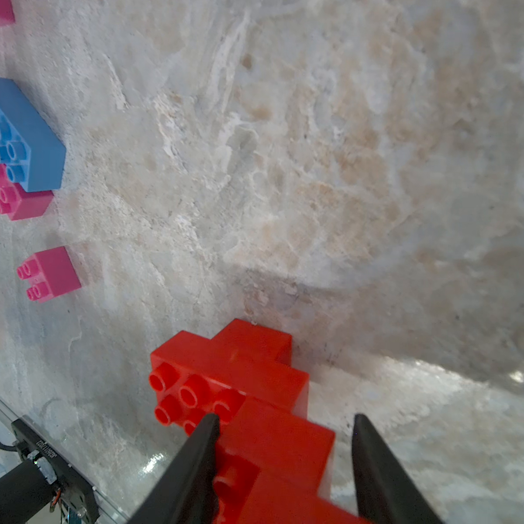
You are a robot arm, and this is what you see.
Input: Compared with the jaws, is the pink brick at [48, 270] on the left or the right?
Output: Left
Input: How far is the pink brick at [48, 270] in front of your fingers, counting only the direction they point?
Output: ~120mm
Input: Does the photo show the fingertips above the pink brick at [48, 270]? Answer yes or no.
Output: No
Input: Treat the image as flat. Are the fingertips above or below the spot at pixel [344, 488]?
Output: Above
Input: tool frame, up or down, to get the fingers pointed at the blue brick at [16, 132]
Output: Up
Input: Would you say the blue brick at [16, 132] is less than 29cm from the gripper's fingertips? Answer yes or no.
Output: Yes
